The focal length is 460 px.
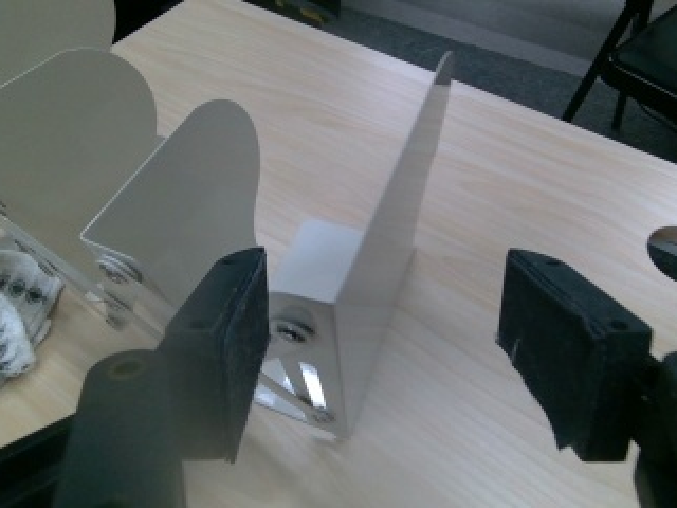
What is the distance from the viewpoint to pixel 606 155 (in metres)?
0.364

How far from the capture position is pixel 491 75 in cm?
142.9

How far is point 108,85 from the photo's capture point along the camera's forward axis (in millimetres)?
237

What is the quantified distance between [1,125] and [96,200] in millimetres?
65

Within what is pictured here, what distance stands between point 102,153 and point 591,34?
1547mm

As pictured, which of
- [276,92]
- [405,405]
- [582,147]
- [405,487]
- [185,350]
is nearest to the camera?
[185,350]

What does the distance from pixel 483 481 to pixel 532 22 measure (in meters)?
1.549

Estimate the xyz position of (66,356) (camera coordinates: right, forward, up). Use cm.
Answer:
(-17.3, 29.3, -6.5)

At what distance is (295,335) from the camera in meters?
0.142

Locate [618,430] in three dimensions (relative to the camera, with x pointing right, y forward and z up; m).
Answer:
(0.045, 0.072, -0.028)

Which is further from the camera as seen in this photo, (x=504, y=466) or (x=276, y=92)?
(x=276, y=92)

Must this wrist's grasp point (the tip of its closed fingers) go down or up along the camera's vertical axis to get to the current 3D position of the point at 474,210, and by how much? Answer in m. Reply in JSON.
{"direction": "up", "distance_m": 0.039}

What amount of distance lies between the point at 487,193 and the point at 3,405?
0.352 m

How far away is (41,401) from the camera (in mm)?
278

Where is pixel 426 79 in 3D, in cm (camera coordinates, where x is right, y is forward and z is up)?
(8.2, 42.7, 16.3)

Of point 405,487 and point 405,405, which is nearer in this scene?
point 405,487

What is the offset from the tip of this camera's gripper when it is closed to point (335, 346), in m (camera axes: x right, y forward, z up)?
(-0.011, 0.027, -0.021)

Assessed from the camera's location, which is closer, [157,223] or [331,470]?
[157,223]

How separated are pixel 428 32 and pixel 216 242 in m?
1.588

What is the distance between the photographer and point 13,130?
0.681 ft

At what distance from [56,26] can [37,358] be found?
0.203 m

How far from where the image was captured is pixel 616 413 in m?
0.071

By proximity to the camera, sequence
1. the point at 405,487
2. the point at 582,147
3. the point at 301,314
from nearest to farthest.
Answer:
the point at 301,314
the point at 405,487
the point at 582,147

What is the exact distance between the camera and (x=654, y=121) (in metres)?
1.263

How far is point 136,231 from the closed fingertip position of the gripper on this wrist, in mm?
102

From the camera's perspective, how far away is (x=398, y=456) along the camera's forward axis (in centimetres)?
25.1

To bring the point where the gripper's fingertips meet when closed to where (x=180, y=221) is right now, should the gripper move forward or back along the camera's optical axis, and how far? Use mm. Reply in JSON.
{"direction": "forward", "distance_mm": 78}
